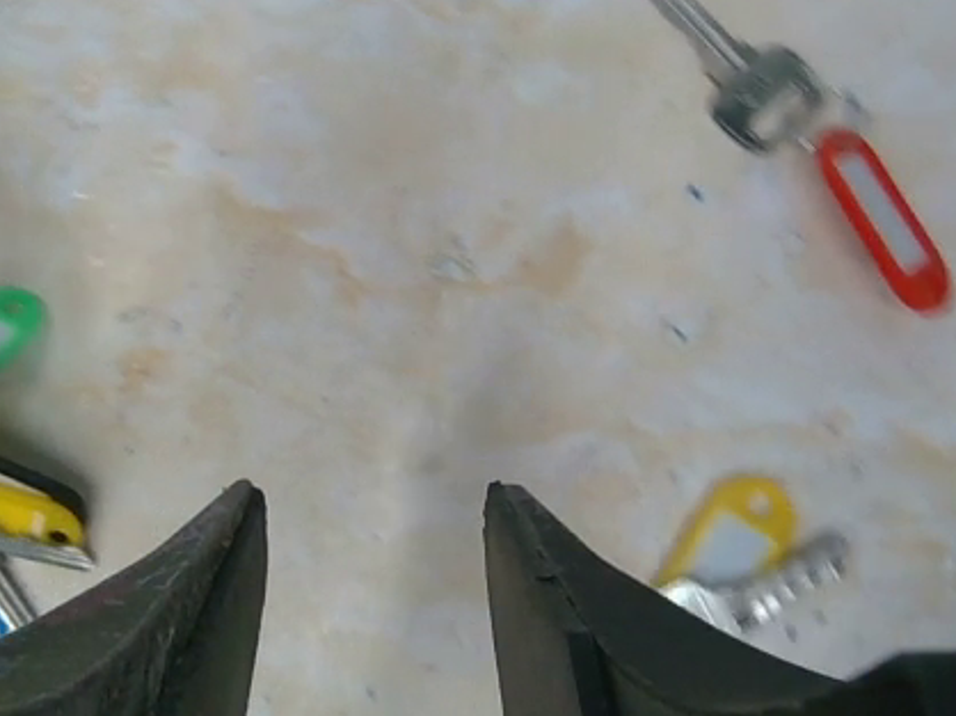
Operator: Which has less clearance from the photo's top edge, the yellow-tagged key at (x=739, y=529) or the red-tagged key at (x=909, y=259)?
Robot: The red-tagged key.
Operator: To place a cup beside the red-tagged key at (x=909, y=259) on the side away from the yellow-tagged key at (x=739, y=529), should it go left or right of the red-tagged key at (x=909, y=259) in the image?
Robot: Right.
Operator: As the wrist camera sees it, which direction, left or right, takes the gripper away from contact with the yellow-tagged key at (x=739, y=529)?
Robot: Left.
